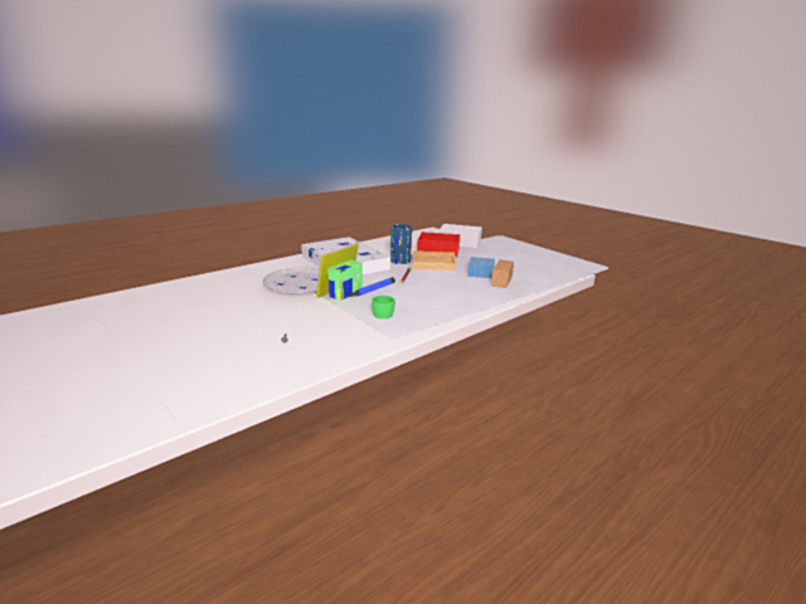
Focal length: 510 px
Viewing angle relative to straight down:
67°
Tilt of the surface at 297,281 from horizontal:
0°
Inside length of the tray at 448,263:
9.5 cm
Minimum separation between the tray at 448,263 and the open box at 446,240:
1.2 cm
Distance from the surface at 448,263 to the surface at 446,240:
19.1 cm
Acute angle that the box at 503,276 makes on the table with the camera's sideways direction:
70°
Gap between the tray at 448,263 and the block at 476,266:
3.2 cm
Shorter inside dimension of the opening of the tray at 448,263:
8.2 cm
